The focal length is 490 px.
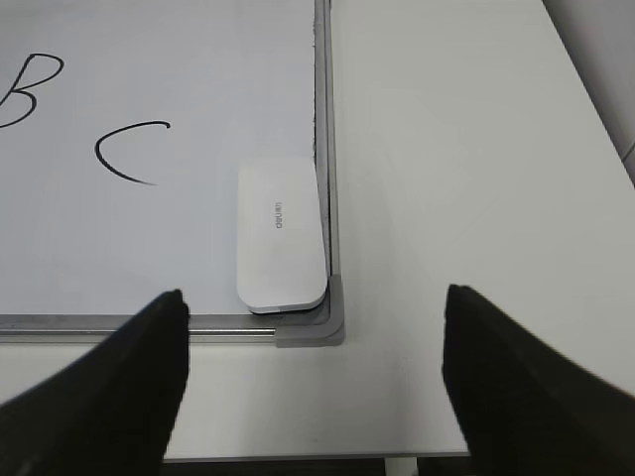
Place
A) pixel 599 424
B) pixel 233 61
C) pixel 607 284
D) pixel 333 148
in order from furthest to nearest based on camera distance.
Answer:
pixel 233 61, pixel 333 148, pixel 607 284, pixel 599 424

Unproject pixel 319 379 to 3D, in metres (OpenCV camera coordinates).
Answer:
(0.000, 0.105, 0.323)

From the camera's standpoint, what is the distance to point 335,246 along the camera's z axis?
376 mm

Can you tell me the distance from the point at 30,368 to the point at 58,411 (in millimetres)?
304

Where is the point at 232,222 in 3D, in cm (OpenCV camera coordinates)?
(-6.9, 0.2, 38.5)

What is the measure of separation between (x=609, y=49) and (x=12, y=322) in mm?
593

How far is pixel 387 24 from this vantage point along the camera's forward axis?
0.557 meters

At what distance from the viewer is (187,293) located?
34.9cm

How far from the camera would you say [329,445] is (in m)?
0.300

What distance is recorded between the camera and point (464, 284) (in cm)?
36.5

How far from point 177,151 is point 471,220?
0.259 m

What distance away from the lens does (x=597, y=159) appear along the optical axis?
1.448 feet

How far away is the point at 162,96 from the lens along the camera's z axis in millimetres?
471

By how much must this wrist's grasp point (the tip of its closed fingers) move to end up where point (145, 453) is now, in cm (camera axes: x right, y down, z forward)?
(-3.2, 1.9, -2.8)

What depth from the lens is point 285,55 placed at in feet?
1.688

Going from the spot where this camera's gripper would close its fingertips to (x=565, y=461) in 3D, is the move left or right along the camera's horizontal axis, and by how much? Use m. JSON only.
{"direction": "right", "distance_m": 0.036}

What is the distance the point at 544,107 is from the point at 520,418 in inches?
18.15

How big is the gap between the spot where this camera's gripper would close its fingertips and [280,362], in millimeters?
221

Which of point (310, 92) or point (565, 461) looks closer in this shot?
point (565, 461)

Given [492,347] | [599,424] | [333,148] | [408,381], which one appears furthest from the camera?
[333,148]

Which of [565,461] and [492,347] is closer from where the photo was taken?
[565,461]

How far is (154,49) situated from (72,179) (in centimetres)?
18.5

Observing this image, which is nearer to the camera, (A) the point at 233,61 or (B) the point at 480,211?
(B) the point at 480,211

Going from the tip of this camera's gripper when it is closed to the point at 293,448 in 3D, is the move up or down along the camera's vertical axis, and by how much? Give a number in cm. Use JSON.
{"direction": "down", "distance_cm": 11.4}

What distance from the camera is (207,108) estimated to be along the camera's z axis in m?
0.463

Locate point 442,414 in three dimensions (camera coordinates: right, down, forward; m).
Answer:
(0.078, 0.123, 0.311)

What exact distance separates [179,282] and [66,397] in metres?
0.287
